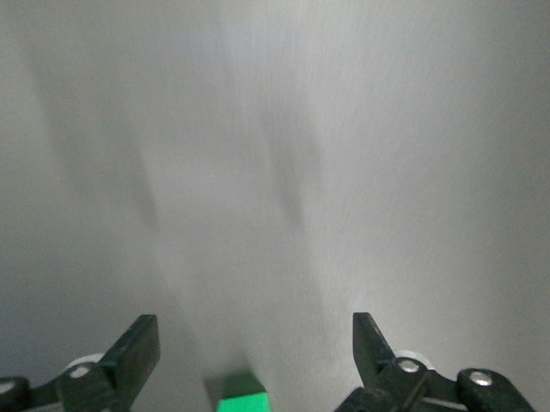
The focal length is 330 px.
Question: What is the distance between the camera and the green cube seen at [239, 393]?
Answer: Approximately 23.7 centimeters.

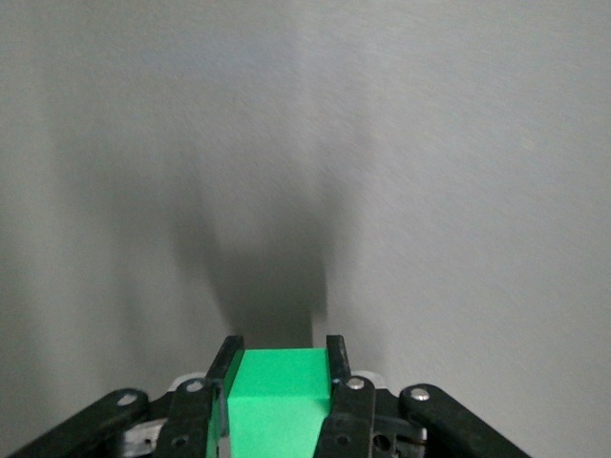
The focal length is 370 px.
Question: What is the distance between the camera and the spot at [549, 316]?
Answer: Approximately 17.2 centimeters.

